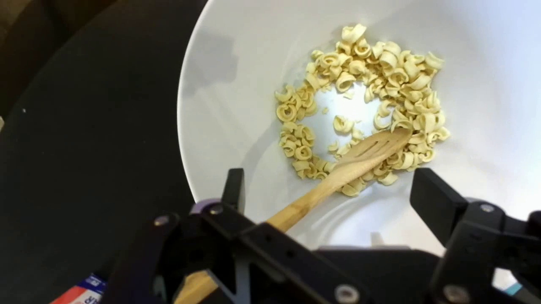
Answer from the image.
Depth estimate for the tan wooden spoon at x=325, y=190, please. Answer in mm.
266 millimeters
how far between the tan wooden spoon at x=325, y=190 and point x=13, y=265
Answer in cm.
50.4 centimeters
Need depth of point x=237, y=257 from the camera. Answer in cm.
9.6 centimeters
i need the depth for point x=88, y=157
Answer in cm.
42.9 centimeters
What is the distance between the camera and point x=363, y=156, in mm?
314 millimeters
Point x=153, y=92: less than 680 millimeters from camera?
Yes
